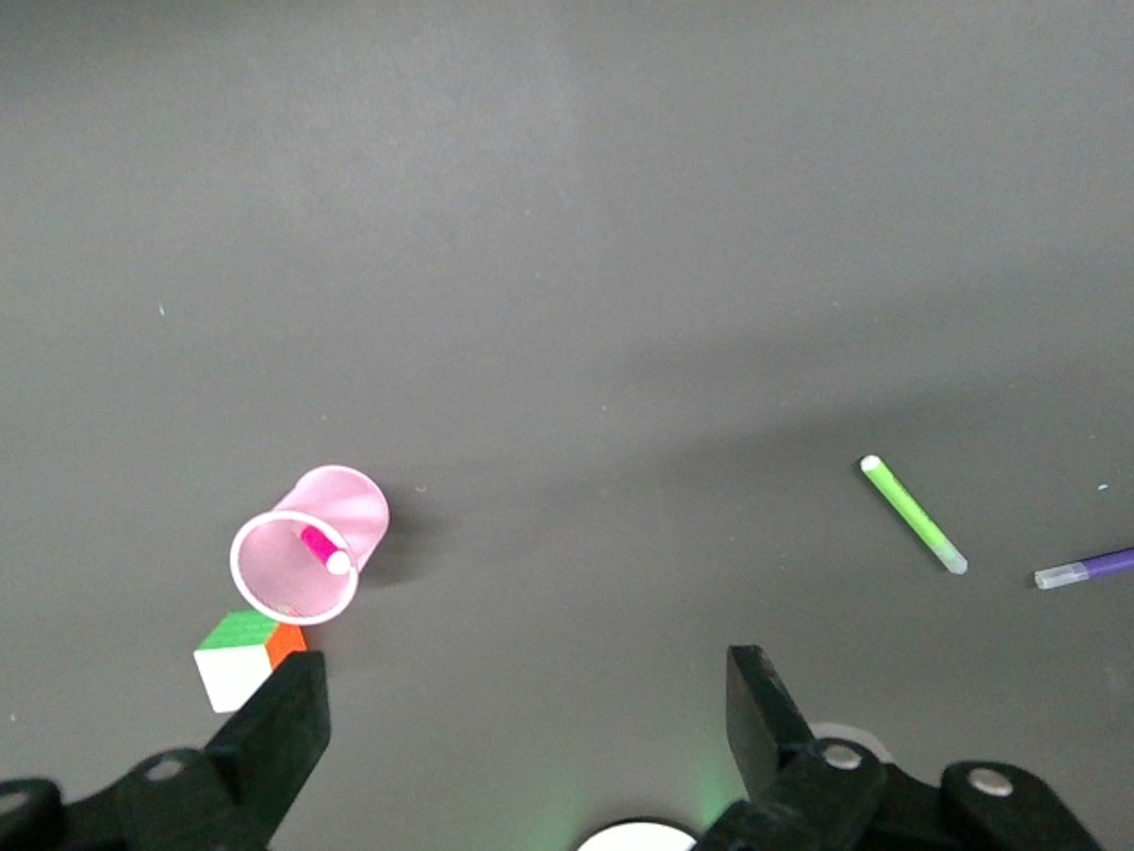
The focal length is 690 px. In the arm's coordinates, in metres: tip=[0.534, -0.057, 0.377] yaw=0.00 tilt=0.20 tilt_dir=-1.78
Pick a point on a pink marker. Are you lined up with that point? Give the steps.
Pink marker: pixel (321, 545)
Spot straight below the gripper: (579, 374)
Offset right in the image ≈ -0.191 m
Offset up in the image ≈ -0.112 m
Image right, in the arm's axes = (cos(yaw), sin(yaw)) = (cos(0.00), sin(0.00)) = (1.000, 0.000)
Image up, in the arm's axes = (-sin(yaw), cos(yaw)) = (0.000, 1.000)
Move = offset right × image right + offset up × image up = -0.191 × (1.000, 0.000) + (-0.112) × (0.000, 1.000) = (-0.191, -0.112) m
New position = tip + move = (0.534, -0.057) + (-0.191, -0.112) = (0.343, -0.169) m
Distance to move = √((-0.191)² + (-0.112)²) = 0.221 m
Lined up (within 0.02 m)? 0.221 ≥ 0.02, so no
